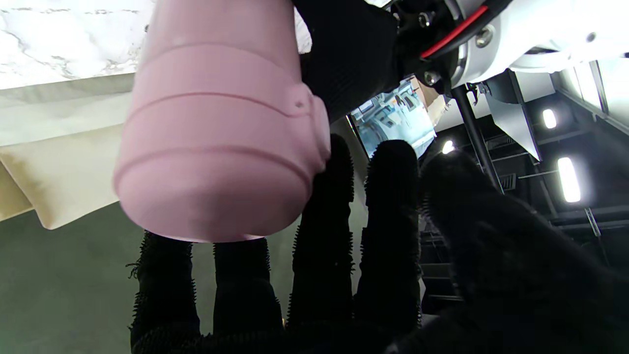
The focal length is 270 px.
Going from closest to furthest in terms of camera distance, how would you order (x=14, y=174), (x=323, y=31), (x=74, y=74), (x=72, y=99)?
(x=323, y=31) → (x=74, y=74) → (x=14, y=174) → (x=72, y=99)

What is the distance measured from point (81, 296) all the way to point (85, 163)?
0.750ft

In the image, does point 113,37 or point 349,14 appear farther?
point 113,37

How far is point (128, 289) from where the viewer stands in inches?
19.01

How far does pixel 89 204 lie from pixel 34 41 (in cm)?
29.6

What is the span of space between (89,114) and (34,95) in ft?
0.257

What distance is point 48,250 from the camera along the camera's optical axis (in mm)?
415

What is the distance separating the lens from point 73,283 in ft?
1.399

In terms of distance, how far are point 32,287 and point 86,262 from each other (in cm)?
7.4

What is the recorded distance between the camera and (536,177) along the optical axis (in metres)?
3.473

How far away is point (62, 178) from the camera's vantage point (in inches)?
17.91

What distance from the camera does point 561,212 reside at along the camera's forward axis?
3.281 meters

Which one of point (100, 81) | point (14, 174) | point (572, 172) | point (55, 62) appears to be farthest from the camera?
point (572, 172)

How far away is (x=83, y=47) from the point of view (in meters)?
0.319

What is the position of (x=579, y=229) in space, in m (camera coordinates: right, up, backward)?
(3.196, -0.578, -3.099)

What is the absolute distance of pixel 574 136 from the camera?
125.48 inches

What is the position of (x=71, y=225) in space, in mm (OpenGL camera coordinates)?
(-400, -77, -449)

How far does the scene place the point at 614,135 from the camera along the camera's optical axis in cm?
280.7

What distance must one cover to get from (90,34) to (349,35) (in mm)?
345

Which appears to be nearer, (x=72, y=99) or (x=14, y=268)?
(x=14, y=268)

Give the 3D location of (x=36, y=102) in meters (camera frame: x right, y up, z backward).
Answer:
(-0.451, 0.130, -0.438)

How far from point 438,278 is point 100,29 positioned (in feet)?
11.912

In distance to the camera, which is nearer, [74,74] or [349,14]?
[349,14]
